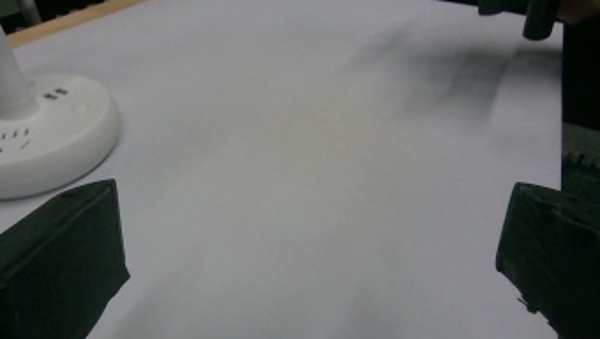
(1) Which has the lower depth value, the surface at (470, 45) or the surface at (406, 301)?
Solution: the surface at (406, 301)
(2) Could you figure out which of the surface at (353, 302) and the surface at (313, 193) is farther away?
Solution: the surface at (313, 193)
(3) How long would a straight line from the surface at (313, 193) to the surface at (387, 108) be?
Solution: 124 millimetres
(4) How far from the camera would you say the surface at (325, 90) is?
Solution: 344 millimetres
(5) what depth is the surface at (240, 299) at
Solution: 182 millimetres
